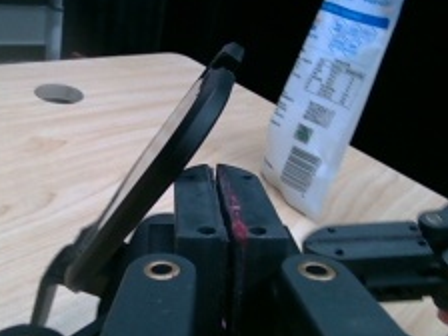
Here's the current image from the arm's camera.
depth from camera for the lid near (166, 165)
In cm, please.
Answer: 9.2 cm
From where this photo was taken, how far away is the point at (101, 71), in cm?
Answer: 51.3 cm
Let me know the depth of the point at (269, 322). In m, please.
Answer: 0.081 m
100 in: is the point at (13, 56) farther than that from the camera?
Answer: No
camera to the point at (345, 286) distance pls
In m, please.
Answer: 0.070 m
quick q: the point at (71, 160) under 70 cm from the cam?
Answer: Yes
